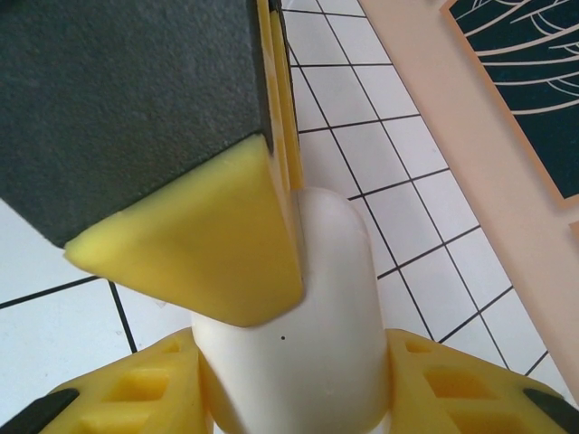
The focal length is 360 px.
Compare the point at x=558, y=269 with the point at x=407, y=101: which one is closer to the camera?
the point at x=558, y=269
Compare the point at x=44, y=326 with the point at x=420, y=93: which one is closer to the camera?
the point at x=44, y=326
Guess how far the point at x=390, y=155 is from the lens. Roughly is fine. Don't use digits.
fifty-one centimetres
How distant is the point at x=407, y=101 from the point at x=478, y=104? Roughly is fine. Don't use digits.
eleven centimetres
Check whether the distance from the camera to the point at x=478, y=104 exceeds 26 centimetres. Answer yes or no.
yes
